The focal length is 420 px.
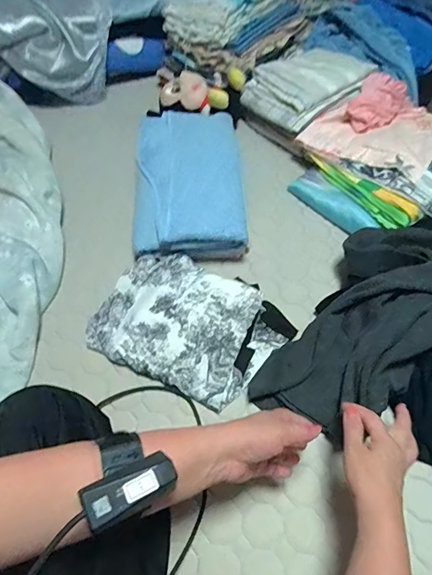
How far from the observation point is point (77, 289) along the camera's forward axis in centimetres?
126.7

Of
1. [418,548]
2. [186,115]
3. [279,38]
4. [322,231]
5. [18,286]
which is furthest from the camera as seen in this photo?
[279,38]

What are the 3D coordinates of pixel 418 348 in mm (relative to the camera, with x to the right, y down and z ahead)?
(259, 78, 520)

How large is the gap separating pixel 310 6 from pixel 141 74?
66.7 cm

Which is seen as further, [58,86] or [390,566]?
[58,86]

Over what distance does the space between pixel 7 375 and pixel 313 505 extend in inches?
17.50

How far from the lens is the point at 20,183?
2.493 ft

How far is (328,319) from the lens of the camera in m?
0.594

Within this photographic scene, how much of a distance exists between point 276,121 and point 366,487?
72.9 cm

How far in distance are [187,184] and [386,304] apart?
375 millimetres

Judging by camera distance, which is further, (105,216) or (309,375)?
(105,216)

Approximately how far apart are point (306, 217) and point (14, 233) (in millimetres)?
518

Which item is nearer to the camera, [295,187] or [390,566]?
[390,566]

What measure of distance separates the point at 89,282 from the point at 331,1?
118.5 cm

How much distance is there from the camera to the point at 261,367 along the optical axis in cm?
60.3

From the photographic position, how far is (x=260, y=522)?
1.632ft

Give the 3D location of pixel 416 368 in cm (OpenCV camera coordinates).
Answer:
(26.7, 10.8, 54.0)

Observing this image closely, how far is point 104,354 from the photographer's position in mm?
615

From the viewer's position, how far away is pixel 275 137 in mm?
937

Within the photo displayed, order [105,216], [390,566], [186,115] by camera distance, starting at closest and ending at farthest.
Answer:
[390,566], [186,115], [105,216]

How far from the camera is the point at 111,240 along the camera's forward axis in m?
1.292

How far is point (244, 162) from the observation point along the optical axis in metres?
0.883

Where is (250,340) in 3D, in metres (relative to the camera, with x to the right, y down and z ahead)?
(0.052, 0.079, 0.619)
